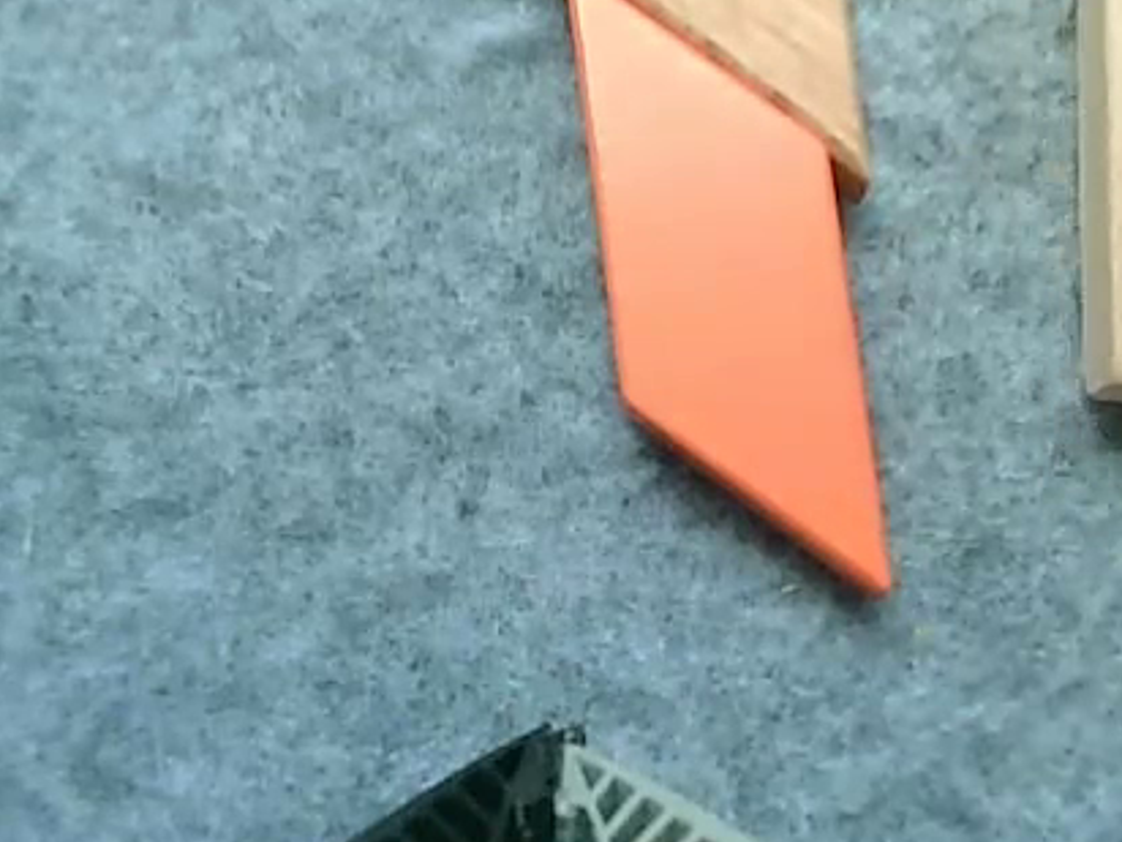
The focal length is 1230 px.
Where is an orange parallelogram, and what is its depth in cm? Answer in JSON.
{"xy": [728, 295], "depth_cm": 12.8}
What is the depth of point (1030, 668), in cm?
13.4
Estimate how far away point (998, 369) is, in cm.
13.7
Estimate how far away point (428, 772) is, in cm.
13.4
